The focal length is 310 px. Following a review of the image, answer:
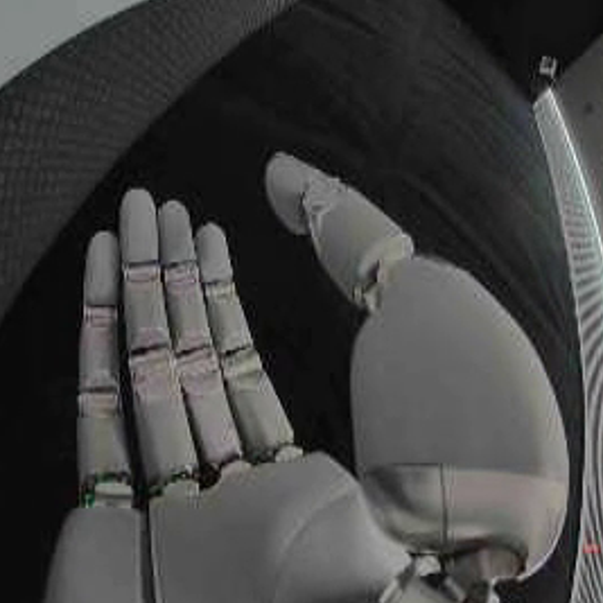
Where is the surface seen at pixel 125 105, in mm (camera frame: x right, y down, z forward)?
(-149, -130, 206)

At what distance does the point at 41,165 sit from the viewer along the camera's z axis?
0.486ft

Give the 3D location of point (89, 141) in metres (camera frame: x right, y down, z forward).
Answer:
(-0.165, -0.097, 0.186)

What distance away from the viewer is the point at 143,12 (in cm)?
15.9

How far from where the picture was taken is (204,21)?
24.1 centimetres

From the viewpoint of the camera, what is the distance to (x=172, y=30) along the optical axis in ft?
0.671

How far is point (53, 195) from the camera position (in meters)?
0.173

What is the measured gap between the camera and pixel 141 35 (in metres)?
0.173

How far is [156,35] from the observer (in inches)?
7.45

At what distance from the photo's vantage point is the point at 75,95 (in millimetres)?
147

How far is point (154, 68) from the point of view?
0.706 feet

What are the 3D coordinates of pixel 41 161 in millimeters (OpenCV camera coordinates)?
(-172, -71, 146)
